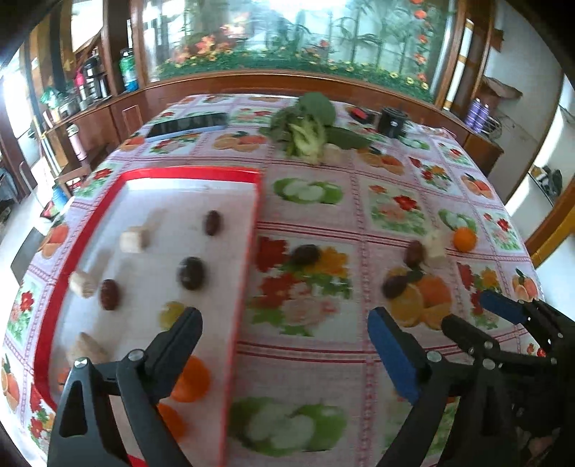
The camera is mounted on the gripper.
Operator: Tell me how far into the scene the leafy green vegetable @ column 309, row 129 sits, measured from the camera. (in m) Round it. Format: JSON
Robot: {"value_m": 0.29}
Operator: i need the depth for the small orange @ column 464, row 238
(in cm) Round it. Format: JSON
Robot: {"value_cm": 21}
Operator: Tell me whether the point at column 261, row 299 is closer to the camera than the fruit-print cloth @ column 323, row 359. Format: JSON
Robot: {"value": false}
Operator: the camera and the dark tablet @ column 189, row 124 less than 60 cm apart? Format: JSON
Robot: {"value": true}
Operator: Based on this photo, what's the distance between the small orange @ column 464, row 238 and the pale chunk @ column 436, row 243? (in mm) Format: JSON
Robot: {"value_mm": 66}
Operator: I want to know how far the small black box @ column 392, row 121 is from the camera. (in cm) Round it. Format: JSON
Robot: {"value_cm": 37}
